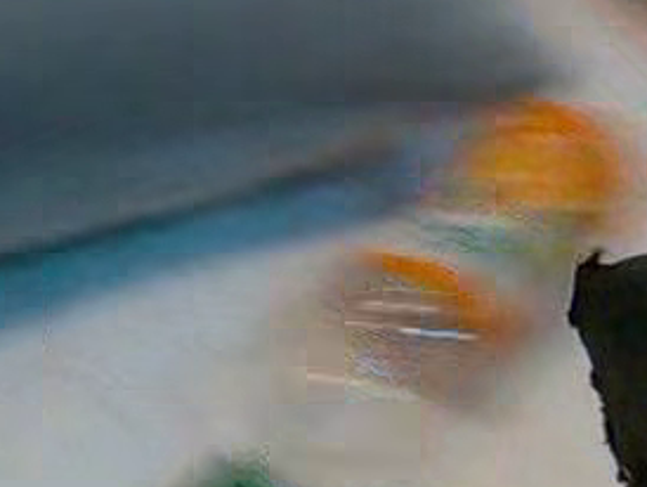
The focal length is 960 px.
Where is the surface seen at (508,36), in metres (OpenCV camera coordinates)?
(0.063, -0.071, 0.336)

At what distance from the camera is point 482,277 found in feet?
0.94

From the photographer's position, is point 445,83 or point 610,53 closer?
point 445,83

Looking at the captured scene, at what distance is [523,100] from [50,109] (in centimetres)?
16.4

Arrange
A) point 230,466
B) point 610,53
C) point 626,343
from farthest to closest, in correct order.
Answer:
point 610,53
point 230,466
point 626,343

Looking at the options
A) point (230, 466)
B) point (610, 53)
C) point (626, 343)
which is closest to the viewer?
point (626, 343)

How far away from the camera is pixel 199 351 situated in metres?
0.31

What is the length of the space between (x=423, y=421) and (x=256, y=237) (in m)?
0.09

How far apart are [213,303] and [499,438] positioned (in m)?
0.10

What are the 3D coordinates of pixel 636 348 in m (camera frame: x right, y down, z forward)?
(0.029, 0.010, 0.095)

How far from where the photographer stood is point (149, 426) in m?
0.29

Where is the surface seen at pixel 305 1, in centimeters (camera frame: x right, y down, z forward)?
(-0.6, -7.7, 30.2)

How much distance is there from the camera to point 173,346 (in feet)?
1.03

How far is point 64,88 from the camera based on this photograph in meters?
0.27

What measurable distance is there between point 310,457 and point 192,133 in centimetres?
10.8

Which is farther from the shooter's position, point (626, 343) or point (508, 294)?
point (508, 294)

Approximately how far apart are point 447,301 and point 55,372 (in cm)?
12.7

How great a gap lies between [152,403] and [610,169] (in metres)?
0.17

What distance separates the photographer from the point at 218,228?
0.35 metres

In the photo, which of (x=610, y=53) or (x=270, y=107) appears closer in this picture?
(x=270, y=107)

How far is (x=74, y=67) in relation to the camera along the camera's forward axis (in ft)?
0.89

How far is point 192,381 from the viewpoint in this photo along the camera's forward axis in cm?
30.5

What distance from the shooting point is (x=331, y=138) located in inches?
13.47
